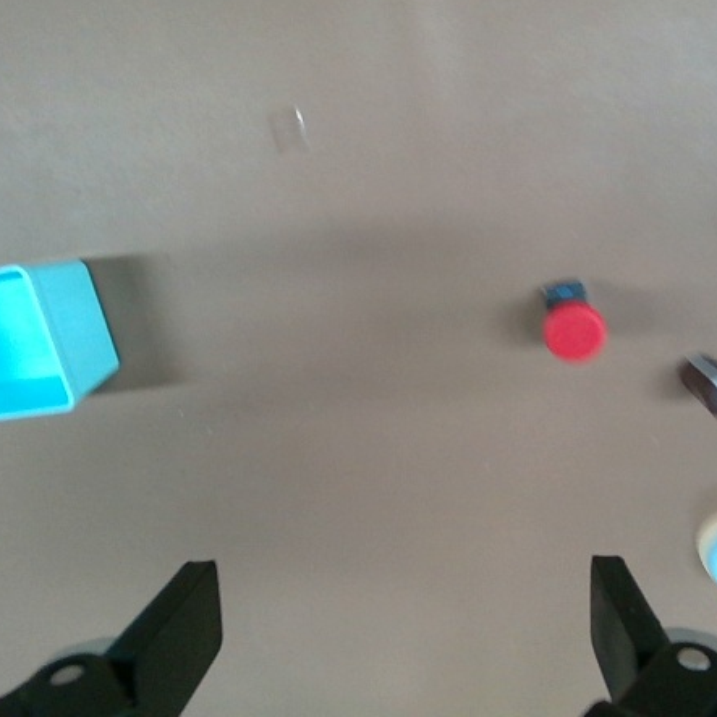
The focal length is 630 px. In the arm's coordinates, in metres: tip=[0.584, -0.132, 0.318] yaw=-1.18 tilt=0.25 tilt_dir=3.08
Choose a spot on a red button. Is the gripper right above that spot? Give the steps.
Red button: pixel (575, 327)
Going straight down, the gripper lands at: (482, 287)
Offset right in the image ≈ 0.063 m
Offset up in the image ≈ -0.009 m
Image right, in the arm's axes = (cos(yaw), sin(yaw)) = (cos(-1.18), sin(-1.18)) = (0.381, -0.925)
Image up, in the arm's axes = (-sin(yaw), cos(yaw)) = (0.925, 0.381)
Move = offset right × image right + offset up × image up = 0.063 × (0.381, -0.925) + (-0.009) × (0.925, 0.381) = (0.016, -0.062) m
Target = tip + move = (0.584, -0.132) + (0.016, -0.062) = (0.600, -0.194) m
Distance to move = √(0.016² + (-0.062)²) = 0.064 m
Lined up (within 0.02 m)? 0.064 ≥ 0.02, so no
